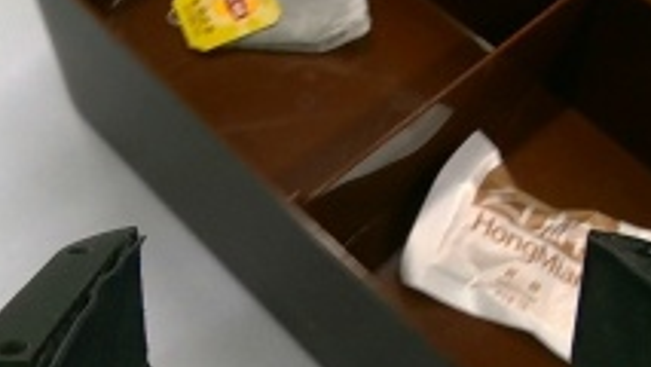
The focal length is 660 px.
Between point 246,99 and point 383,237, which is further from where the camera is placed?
point 246,99

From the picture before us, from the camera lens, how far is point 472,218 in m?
0.19

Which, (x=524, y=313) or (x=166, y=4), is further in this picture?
(x=166, y=4)

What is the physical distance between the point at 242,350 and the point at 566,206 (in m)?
0.11

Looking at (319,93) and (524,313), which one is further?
(319,93)

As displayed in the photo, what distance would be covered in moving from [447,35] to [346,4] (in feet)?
0.12

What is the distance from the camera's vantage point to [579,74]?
218 mm

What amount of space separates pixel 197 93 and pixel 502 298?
112 mm

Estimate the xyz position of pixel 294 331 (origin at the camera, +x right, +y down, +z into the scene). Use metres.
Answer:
(-0.008, 0.039, 0.172)

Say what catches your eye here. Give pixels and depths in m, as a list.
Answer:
- tray wall (267, 267): 0.158 m

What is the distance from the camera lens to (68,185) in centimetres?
19.5

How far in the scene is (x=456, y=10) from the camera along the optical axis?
24.1 centimetres

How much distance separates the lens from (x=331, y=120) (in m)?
0.21

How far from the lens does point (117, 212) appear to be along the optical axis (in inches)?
7.58

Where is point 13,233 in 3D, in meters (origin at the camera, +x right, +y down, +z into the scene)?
(-0.089, 0.014, 0.185)

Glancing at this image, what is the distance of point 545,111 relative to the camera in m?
0.23

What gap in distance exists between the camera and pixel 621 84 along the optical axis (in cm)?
20.9

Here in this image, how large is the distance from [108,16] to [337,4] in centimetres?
7.7
